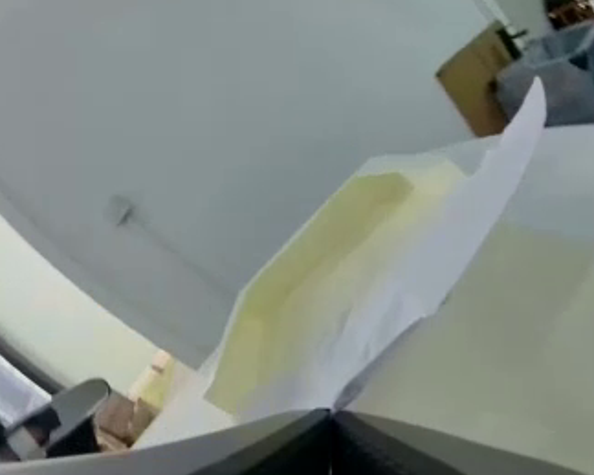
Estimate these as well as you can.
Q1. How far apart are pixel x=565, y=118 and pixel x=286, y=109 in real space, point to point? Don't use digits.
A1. Forty-seven inches

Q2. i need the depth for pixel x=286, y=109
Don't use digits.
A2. Forty-one inches

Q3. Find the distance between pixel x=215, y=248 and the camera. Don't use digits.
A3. Forty-two inches

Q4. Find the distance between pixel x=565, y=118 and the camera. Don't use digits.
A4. Thirty-four inches

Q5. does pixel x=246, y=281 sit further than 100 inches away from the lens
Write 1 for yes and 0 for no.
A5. 0

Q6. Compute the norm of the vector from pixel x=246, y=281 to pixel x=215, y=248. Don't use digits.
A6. Seven inches

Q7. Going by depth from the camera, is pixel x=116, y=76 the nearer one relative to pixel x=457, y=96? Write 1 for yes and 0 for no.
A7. 1

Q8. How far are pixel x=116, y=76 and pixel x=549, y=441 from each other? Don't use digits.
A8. Fifty-three inches

